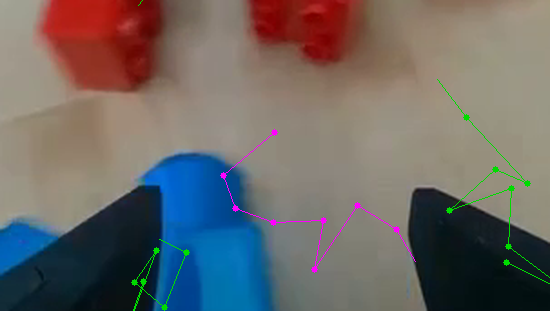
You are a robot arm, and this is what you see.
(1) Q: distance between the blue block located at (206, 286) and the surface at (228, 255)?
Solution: 8 mm
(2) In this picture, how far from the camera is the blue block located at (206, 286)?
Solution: 122 mm
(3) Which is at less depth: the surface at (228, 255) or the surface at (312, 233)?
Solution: the surface at (228, 255)
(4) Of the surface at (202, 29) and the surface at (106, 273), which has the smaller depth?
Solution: the surface at (106, 273)
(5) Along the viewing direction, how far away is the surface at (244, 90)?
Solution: 172 mm
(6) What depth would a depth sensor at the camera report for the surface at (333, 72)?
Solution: 174 mm
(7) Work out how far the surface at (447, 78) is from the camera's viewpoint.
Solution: 173 mm
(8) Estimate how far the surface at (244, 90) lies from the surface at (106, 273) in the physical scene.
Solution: 106 mm
